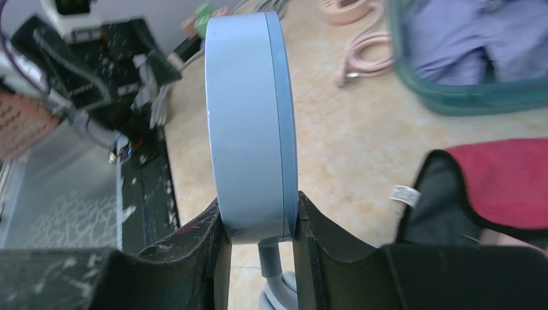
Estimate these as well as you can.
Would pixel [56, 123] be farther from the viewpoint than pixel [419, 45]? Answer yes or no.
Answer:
yes
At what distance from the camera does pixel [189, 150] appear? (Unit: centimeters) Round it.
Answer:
about 56 centimetres
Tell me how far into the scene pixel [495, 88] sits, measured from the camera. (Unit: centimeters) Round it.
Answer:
about 29 centimetres
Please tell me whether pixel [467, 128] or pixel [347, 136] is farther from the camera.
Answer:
pixel [347, 136]
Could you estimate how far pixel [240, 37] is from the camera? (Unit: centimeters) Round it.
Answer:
about 10 centimetres
